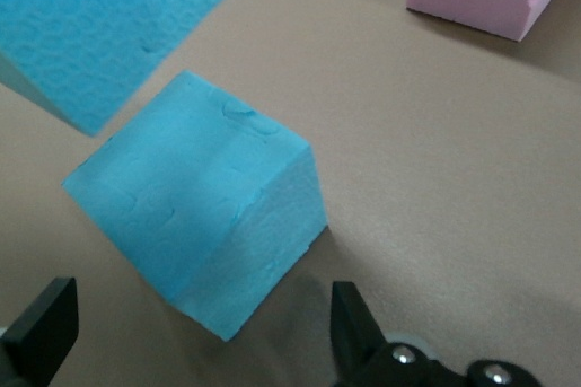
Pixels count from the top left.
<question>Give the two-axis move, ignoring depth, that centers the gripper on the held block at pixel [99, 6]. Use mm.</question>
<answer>left 24 mm, up 97 mm</answer>
